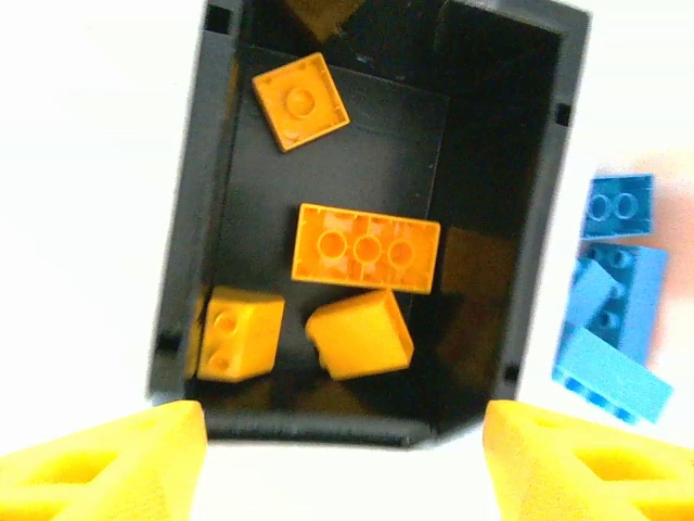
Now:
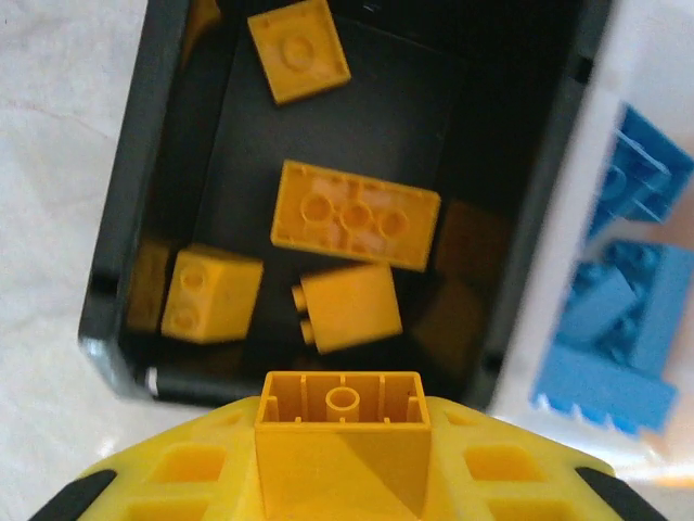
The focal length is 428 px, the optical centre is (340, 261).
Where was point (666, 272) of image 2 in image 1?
[641, 271]
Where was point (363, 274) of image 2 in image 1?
[377, 299]
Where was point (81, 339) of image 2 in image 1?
[152, 393]
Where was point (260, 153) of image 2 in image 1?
[270, 197]
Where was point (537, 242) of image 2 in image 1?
[538, 263]
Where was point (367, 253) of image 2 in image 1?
[377, 281]
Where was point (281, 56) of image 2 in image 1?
[285, 109]
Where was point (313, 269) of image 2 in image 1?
[328, 300]
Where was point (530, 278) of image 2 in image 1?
[536, 294]
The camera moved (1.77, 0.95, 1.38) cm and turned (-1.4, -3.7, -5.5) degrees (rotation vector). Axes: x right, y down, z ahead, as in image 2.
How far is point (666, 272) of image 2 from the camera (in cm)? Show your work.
In image 1: (641, 271)
Lens distortion: small
Corrected for the turn = (641, 271) rotated by (1.4, 3.7, 5.5) degrees = (682, 292)
Parallax in y = 292 − 272 = 20 px
Pixels from centre = 292 − 261 = 31 px
Depth = (focal length × move down − pixels from centre × move ahead) ÷ parallax = (428 × 0.95 − 31 × 1.38) ÷ 20 = (406.6 − 42.78) ÷ 20 = 363.82 ÷ 20 = 18.2 cm
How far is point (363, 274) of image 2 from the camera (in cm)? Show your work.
In image 1: (377, 299)
Lens distortion: small
Corrected for the turn = (377, 299) rotated by (1.4, 3.7, 5.5) degrees = (402, 293)
Parallax in x = 402 − 363 = 39 px
Pixels from centre = 402 − 340 = 62 px
Depth = (focal length × move right − pixels from centre × move ahead) ÷ parallax = (428 × 1.77 − 62 × 1.38) ÷ 39 = (757.56 − 85.56) ÷ 39 = 672 ÷ 39 = 17.2 cm
